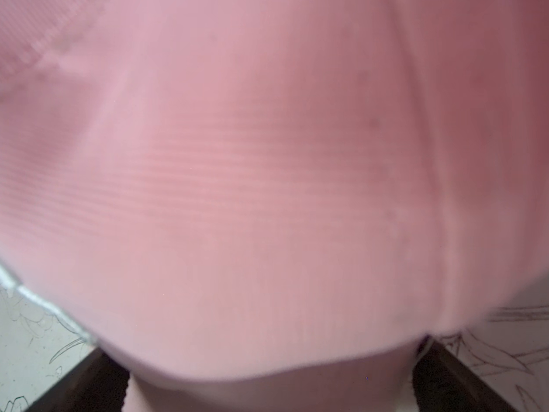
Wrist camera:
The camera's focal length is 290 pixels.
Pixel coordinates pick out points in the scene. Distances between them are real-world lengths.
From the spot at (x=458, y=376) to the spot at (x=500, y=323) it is 41mm.
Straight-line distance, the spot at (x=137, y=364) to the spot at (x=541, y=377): 123mm.
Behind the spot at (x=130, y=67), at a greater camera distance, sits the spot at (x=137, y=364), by 25mm.
